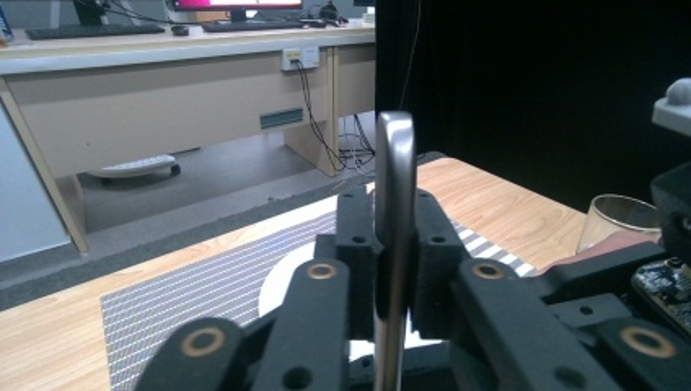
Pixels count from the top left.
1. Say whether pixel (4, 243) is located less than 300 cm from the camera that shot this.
Yes.
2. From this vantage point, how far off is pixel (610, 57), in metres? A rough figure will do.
1.03 m.
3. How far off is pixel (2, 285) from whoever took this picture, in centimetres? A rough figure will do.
119 cm.
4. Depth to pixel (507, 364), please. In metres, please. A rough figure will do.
0.05 m.
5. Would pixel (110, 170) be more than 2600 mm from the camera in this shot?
No.
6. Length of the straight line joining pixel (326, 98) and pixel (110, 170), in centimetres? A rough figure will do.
110 cm.
